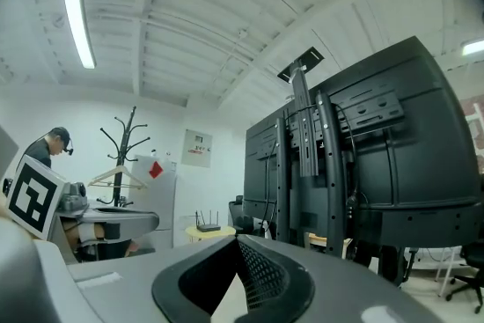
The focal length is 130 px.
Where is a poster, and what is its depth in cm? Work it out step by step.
Location: (196, 152)
Edge pixels: (184, 146), (211, 150)
Size in the image = sqrt((211 - 184)^2 + (150 - 146)^2) = 27 px
True size ≈ 44.9 cm
Distance from the camera = focal length * true size / size in the image = 130 * 44.9 / 27 = 216.2 cm
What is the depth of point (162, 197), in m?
1.41
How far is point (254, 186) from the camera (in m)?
0.86
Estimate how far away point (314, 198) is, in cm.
45.6
